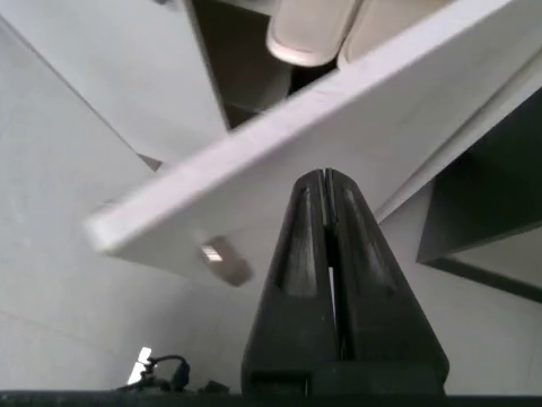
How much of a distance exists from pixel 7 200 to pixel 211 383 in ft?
2.35

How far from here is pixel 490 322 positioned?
869 mm

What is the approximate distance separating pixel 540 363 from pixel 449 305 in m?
0.26

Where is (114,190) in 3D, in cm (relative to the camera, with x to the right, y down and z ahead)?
(-41.5, -3.5, 100.5)

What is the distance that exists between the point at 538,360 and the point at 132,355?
3.285ft

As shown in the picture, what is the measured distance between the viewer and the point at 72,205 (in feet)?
3.28

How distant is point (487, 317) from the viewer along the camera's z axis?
87.3 centimetres

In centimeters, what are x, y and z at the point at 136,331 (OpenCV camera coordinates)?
(-33.8, 32.1, 94.2)

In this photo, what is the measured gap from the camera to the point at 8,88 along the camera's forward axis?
110.2 centimetres

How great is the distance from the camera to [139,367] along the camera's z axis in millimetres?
929

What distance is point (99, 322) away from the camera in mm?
954

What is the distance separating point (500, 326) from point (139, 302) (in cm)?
90.6

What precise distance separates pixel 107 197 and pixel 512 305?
1.08m

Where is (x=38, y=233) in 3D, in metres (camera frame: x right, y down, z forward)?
(-0.600, 0.077, 0.989)

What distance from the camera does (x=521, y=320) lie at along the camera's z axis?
2.852 feet

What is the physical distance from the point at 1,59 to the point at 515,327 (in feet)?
5.19

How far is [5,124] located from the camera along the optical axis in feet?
3.53

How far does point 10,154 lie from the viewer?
1.05 m
